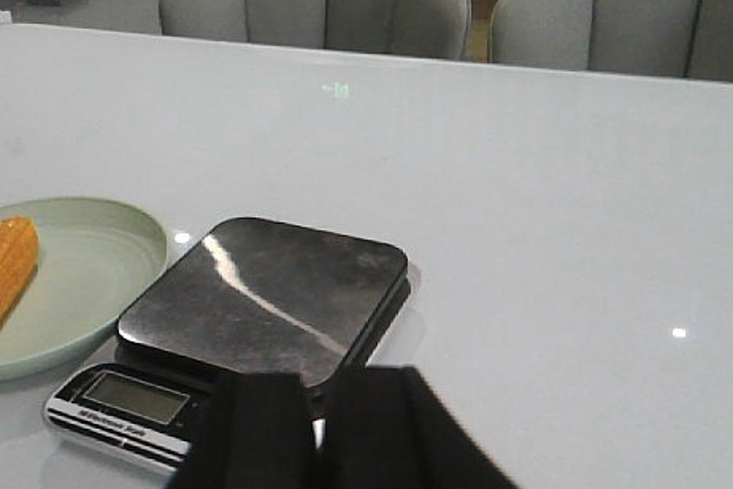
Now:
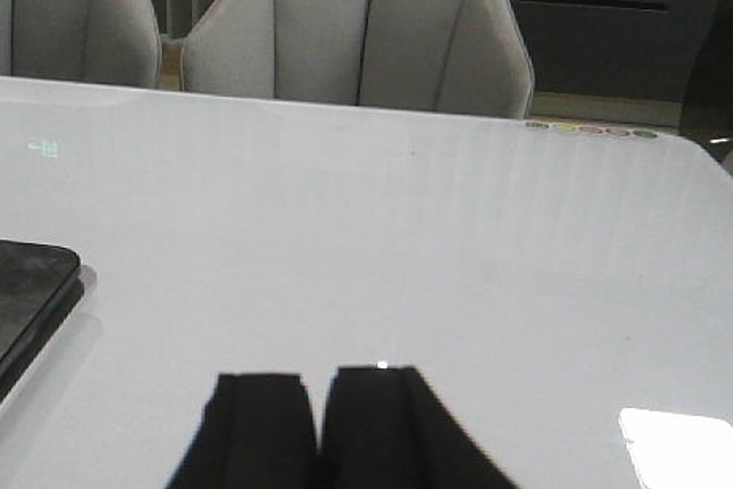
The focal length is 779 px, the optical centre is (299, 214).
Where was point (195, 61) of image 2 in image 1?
[506, 25]
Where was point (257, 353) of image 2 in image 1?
[582, 370]
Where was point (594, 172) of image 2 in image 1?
out of view
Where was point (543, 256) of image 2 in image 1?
out of view
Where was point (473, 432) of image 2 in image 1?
out of view
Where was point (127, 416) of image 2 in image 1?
hidden
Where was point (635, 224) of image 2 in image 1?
out of view
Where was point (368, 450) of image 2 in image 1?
on the gripper
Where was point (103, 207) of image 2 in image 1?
[420, 194]
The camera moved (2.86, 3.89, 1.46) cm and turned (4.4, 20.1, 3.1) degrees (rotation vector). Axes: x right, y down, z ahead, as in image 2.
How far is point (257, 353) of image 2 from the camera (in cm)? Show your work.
Same point in image 1: (582, 370)
Lens distortion: small
Corrected for the turn = (582, 370) rotated by (-4.4, -20.1, -3.1) degrees = (309, 414)
Disparity in y = 414 − 353 = 61 px
Pixels from centre = 414 − 214 = 200 px
Depth = (focal length × move down − pixels from centre × move ahead) ÷ disparity = (779 × 3.89 − 200 × 1.46) ÷ 61 = (3030.31 − 292) ÷ 61 = 2738.31 ÷ 61 = 44.9 cm
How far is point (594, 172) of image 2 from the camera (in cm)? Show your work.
Same point in image 1: out of view, so can't triangulate
Depth by eye ≈ 73.8 cm
